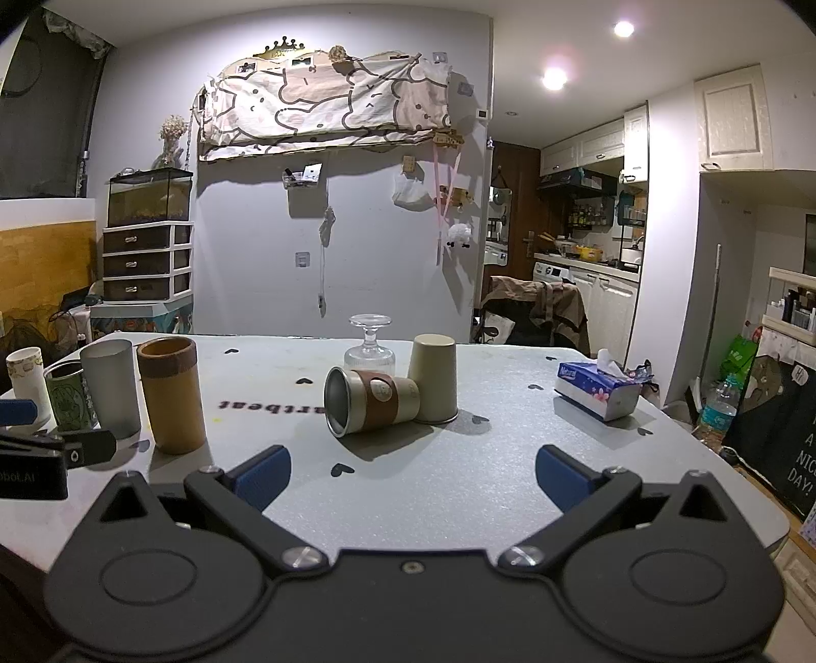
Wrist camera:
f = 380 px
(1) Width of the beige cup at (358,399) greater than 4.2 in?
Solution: no
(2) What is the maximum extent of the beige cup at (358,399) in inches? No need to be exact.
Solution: 5 in
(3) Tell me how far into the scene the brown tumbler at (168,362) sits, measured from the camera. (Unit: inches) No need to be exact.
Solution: 13 in
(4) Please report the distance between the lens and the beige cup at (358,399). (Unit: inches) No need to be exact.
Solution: 16 in
